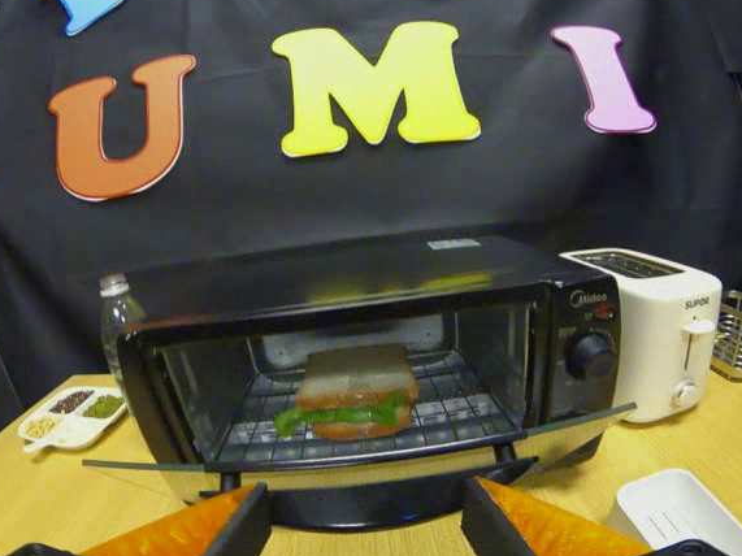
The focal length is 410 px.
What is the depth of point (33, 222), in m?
0.574
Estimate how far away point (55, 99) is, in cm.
51.6
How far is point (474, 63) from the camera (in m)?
0.605
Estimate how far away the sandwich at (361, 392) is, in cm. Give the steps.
True size ≈ 9.9 cm
Opposite edges: (296, 397), (419, 388)
Apparent size = √((419 - 296)² + (397 - 388)²) = 123 px
Distance = focal length × true size / apparent size = 410 × 9.9 / 123 = 33.0 cm
